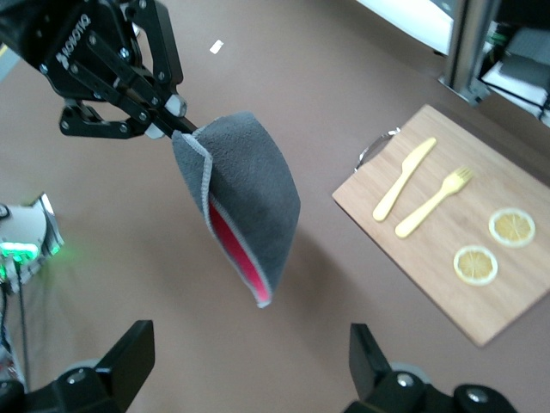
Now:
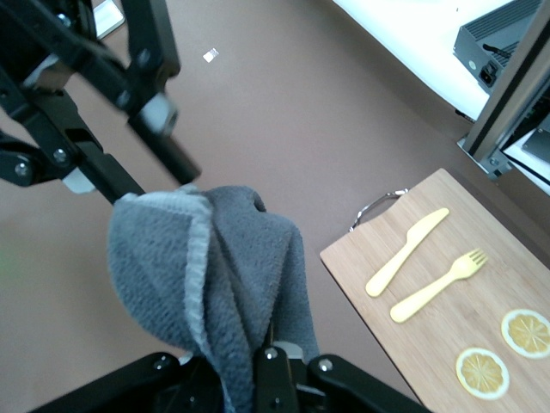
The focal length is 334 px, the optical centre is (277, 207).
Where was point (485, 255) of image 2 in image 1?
[469, 170]
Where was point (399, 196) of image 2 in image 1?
[392, 136]
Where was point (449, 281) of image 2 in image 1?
[441, 197]
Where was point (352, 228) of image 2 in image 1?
[356, 169]
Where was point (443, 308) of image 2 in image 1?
[439, 220]
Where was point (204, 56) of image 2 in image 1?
[211, 49]
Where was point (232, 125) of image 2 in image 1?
[244, 103]
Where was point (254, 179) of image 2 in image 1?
hidden
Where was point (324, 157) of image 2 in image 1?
[325, 114]
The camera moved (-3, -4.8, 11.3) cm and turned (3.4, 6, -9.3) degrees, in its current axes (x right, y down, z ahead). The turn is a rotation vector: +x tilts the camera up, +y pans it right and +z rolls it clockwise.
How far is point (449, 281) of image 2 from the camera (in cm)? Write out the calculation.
Same point in image 1: (441, 197)
Lens distortion: small
Without the rotation = (441, 197) rotated by (-3.4, -6, 9.3) degrees = (398, 240)
Parallax in x = 398 − 449 = -51 px
Pixels from centre = 398 − 277 = 121 px
Depth = (focal length × move right − pixels from centre × move ahead) ÷ parallax = (334 × (-3) − 121 × 11.3) ÷ (-51) = (-1002 − 1367.3) ÷ (-51) = -2369.3 ÷ (-51) = 46.5 cm
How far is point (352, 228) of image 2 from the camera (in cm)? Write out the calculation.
Same point in image 1: (356, 169)
Lens distortion: small
Without the rotation = (356, 169) rotated by (-3.4, -6, 9.3) degrees = (323, 200)
Parallax in x = 323 − 352 = -29 px
Pixels from centre = 323 − 277 = 46 px
Depth = (focal length × move right − pixels from centre × move ahead) ÷ parallax = (334 × (-3) − 46 × 11.3) ÷ (-29) = (-1002 − 519.8) ÷ (-29) = -1521.8 ÷ (-29) = 52.5 cm
